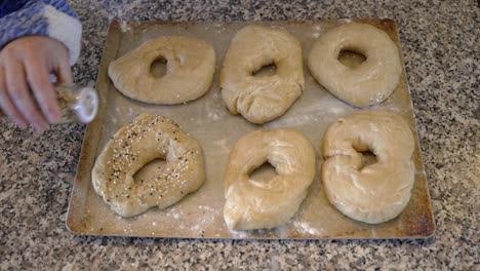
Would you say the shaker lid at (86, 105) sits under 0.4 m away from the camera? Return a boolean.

false

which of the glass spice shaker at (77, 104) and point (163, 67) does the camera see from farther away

point (163, 67)

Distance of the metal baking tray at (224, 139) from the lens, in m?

0.970

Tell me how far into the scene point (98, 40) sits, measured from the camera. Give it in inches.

43.4

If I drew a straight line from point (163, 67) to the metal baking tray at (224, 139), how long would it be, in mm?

158

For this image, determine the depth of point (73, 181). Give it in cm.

95.6

